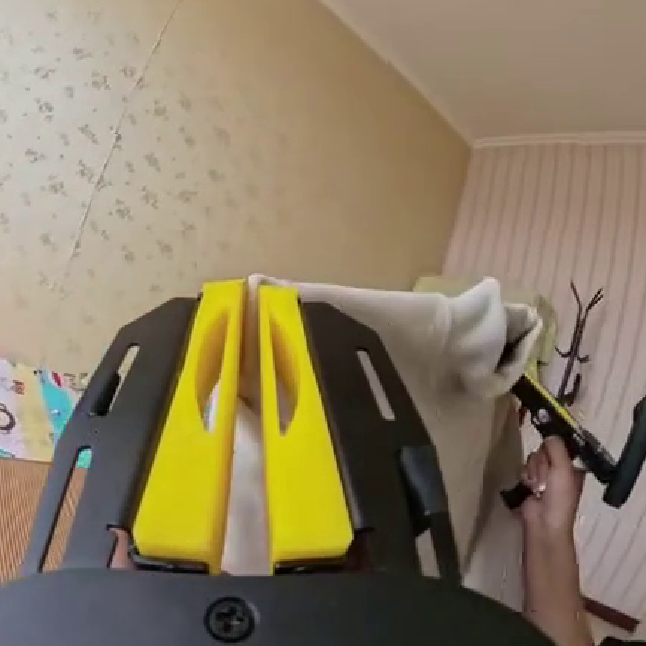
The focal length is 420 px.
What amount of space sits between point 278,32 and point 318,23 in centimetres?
40.8

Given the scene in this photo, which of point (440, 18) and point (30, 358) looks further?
point (440, 18)

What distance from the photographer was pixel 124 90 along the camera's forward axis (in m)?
1.947

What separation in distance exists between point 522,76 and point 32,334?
13.108 feet

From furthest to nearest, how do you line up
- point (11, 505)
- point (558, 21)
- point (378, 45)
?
point (378, 45) > point (558, 21) > point (11, 505)

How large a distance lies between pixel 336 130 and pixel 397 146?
2.309ft

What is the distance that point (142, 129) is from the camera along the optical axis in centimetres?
207.0

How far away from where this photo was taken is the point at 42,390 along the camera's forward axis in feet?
5.713

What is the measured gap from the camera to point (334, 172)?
9.854 feet

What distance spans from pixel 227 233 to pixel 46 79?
4.641 feet

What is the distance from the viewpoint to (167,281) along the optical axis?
2.378 meters

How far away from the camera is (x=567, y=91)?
2.922m

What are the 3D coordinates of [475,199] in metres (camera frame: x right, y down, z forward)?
(1.572, -1.216, 4.063)

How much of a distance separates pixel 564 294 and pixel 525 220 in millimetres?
809

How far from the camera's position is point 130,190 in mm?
2115

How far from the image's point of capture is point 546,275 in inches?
136.44

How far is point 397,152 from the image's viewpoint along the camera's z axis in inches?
134.09

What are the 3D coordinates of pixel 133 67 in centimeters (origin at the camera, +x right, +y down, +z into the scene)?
(-103.2, -144.4, 194.1)

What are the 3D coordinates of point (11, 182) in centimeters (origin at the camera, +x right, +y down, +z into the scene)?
(-158.1, -71.0, 169.0)

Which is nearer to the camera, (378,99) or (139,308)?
(139,308)

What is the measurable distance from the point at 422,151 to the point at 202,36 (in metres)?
2.215

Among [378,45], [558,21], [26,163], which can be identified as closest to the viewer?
[26,163]
